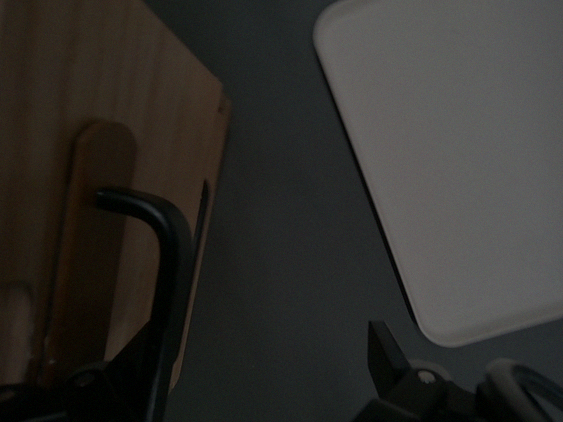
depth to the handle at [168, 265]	4.3 inches
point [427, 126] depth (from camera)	14.1 inches
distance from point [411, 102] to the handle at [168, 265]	12.9 inches
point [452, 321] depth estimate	14.7 inches
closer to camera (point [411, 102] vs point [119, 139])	point [119, 139]
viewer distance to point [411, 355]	15.1 inches
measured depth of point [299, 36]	14.3 inches
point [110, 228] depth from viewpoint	5.3 inches
